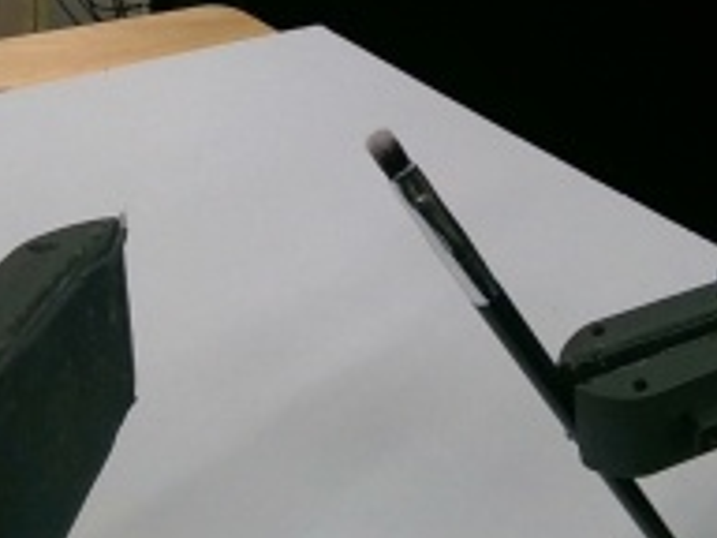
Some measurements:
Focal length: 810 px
- the depth at the point at (x=46, y=263)?
- 8.6 cm
- Distance of the point at (x=491, y=382) relative to the brush at (x=479, y=293)?
- 21.8 cm
- Is the brush at (x=479, y=293) in front of the point at (x=491, y=382), as seen from the camera? Write 1 for yes and 0 for no.
- 1
